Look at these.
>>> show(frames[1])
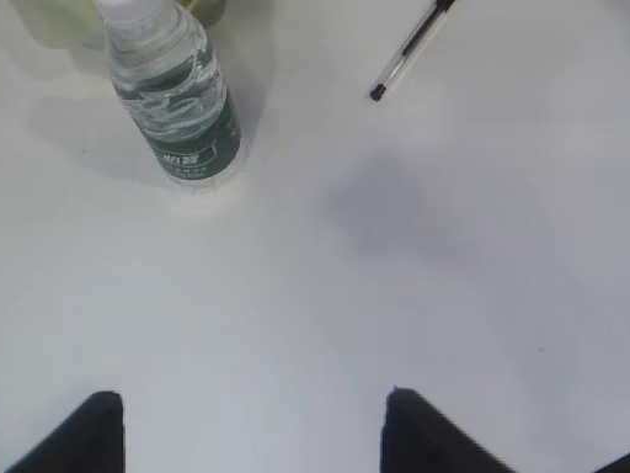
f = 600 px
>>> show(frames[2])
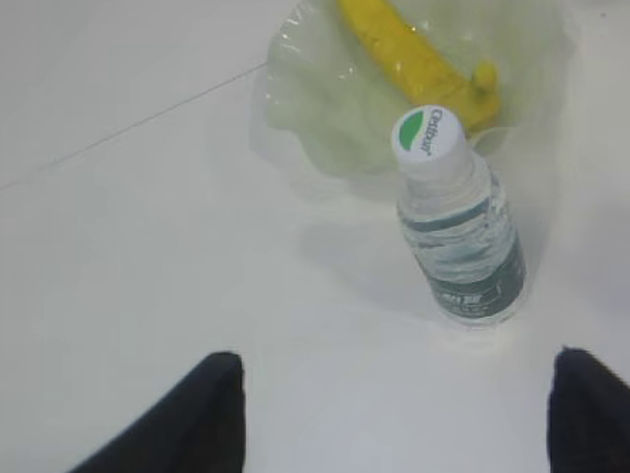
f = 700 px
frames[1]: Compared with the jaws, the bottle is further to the left in the image.
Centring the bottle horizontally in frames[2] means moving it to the left.
